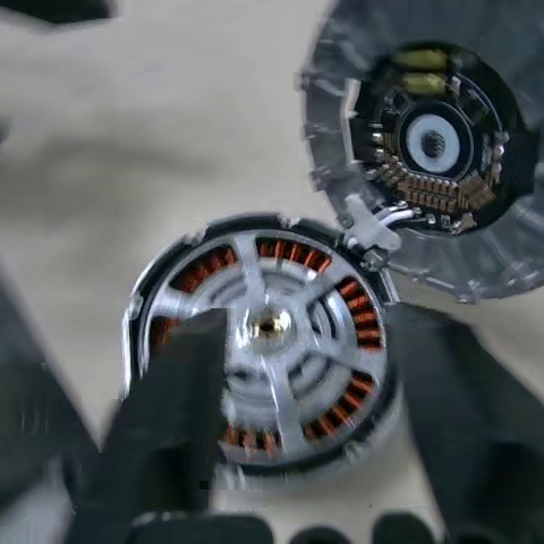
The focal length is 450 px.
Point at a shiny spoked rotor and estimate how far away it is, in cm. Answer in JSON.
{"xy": [309, 388], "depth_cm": 14.1}
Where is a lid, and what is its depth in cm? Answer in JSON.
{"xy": [481, 125], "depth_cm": 11.2}
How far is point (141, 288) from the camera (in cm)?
14.9
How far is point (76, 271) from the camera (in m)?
0.19
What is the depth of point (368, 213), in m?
0.15
